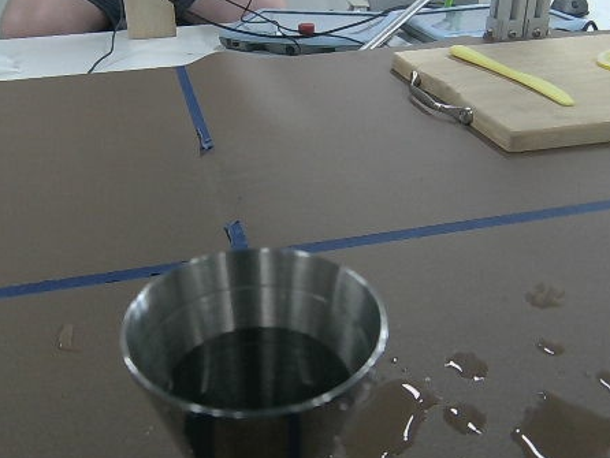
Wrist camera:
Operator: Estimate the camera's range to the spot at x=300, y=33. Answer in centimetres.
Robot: I'd say 109.0 cm.
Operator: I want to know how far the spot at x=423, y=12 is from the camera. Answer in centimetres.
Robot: 124.1 cm from the camera.
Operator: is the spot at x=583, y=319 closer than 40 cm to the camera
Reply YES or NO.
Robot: YES.
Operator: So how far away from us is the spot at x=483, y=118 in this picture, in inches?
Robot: Close to 19.5 in.
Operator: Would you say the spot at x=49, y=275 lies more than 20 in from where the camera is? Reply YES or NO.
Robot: NO.
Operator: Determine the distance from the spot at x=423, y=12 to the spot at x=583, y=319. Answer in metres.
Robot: About 1.053 m.
